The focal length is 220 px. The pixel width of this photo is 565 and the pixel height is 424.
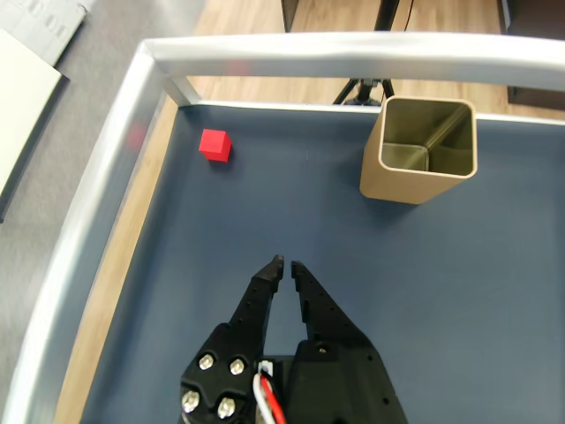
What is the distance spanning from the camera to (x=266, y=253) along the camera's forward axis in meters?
0.261

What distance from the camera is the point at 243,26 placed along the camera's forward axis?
1101 mm

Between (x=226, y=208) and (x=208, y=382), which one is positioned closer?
(x=208, y=382)

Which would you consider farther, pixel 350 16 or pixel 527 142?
pixel 350 16

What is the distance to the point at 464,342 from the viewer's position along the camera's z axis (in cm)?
22.0

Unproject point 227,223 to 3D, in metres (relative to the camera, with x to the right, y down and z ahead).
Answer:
(-0.061, 0.014, 0.273)

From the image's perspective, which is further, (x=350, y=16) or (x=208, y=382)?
(x=350, y=16)

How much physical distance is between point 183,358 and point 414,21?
139.5 centimetres

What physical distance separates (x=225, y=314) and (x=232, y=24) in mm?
1399

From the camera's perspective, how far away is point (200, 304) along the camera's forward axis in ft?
0.875

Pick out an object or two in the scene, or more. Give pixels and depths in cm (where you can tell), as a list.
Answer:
- red cube (214, 144): 27.1 cm
- container (415, 181)

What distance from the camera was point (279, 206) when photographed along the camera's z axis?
0.265 meters

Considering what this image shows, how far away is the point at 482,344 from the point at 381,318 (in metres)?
0.099

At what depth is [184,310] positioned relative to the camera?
26.9 cm

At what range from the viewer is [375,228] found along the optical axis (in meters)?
0.251

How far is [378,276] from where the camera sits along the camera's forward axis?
0.243m

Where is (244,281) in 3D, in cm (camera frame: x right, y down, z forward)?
(-3.9, 8.4, 26.2)

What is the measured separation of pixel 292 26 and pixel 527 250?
1.246 meters
